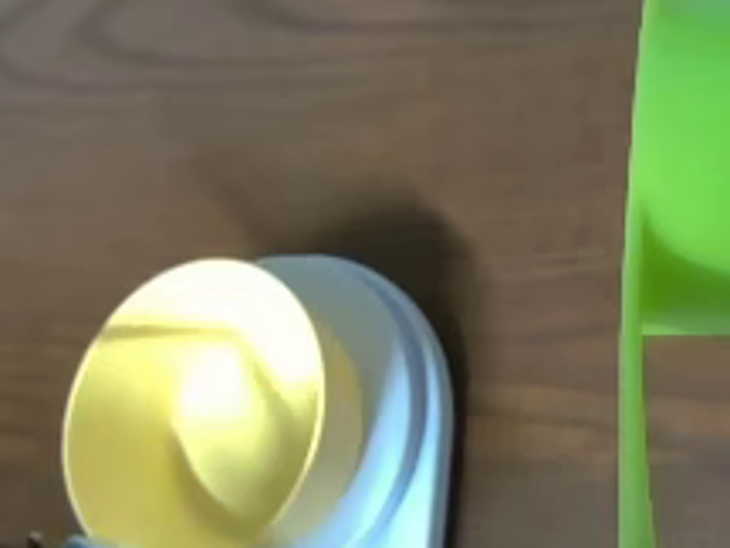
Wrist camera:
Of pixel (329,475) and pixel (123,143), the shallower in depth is pixel (329,475).
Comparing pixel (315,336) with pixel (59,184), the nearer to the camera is pixel (315,336).
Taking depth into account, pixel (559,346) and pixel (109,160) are 290 mm apart.
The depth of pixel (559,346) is 446 mm.
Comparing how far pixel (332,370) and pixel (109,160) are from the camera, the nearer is pixel (332,370).
